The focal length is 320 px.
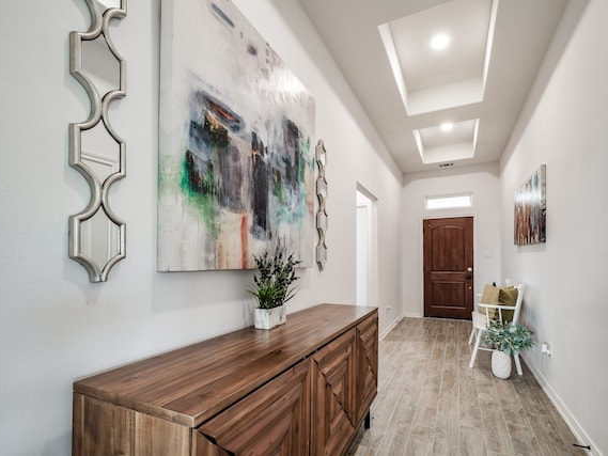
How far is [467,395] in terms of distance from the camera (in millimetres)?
2818

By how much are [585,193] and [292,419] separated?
88.8 inches

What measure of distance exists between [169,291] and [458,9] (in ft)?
10.5

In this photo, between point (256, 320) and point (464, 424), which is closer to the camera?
point (256, 320)

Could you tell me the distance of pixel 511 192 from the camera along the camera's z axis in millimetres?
4766

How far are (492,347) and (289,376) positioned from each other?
11.5 feet

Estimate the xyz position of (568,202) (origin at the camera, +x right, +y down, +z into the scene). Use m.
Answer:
(1.94, -0.19, 2.35)

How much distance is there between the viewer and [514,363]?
12.1ft

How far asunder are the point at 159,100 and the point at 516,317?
13.0 ft

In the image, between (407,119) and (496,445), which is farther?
(407,119)

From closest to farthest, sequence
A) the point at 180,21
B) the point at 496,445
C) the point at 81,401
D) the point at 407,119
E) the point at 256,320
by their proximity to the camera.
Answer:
1. the point at 81,401
2. the point at 180,21
3. the point at 256,320
4. the point at 496,445
5. the point at 407,119

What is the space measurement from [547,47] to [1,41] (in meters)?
3.72

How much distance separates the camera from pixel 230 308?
155cm

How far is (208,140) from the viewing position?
1.36m

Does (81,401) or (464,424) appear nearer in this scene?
(81,401)

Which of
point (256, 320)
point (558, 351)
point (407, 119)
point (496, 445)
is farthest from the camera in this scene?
point (407, 119)

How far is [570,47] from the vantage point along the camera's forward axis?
234 centimetres

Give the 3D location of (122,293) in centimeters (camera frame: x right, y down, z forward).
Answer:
(-59, 21, 106)

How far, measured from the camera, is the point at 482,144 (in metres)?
5.21

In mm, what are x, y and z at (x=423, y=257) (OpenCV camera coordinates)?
(2468, 619, 6631)

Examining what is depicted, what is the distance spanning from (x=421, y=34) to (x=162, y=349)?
3.41 meters

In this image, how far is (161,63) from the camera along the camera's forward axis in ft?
3.92

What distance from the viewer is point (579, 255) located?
2148 mm
